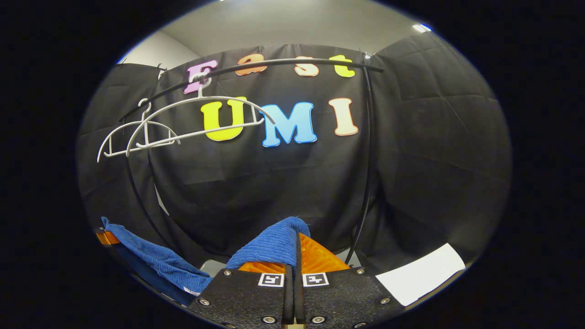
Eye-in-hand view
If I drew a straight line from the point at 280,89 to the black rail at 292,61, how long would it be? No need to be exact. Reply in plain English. They're about 0.67 m apart.
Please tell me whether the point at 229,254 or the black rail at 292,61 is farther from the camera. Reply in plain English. The farther one is the point at 229,254.
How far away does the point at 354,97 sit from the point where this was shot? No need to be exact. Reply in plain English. Depth: 0.87 m.
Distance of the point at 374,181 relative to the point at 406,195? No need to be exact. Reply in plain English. The distance is about 0.30 m.
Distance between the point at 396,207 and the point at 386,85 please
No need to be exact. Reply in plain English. Around 0.92 m.
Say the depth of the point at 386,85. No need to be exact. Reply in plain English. It's 0.71 m away.
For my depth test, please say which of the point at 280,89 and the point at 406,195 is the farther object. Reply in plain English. The point at 280,89, by depth.
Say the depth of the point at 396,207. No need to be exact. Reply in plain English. The depth is 0.72 m.
